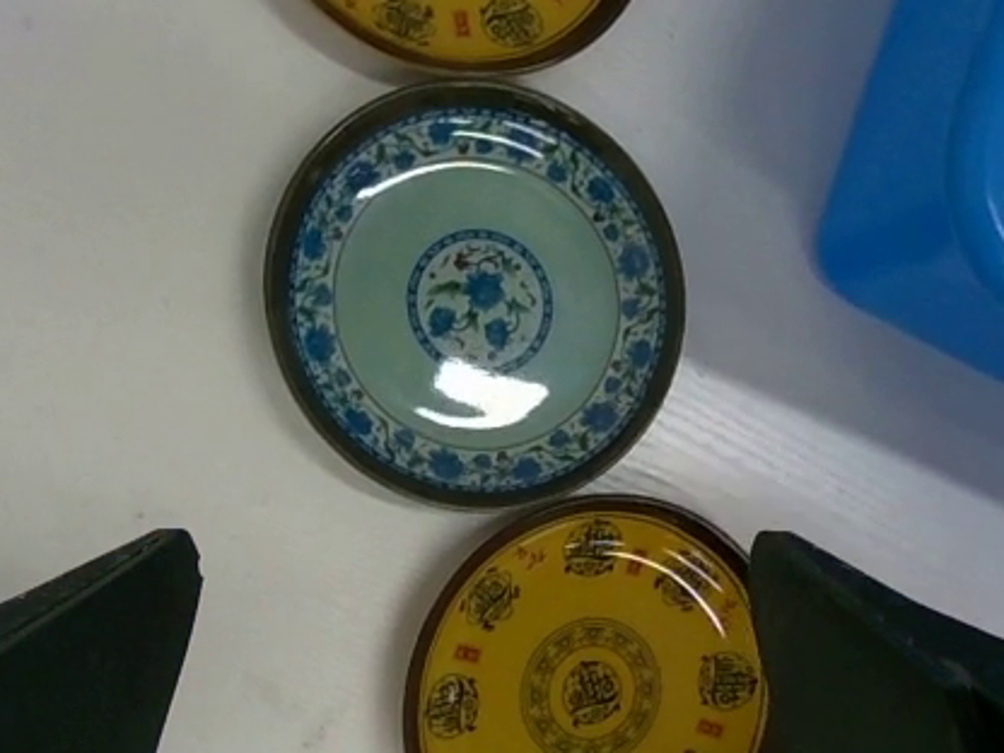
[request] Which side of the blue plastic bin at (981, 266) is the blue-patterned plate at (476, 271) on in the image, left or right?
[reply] left
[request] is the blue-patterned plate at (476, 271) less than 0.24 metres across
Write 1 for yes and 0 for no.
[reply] 1
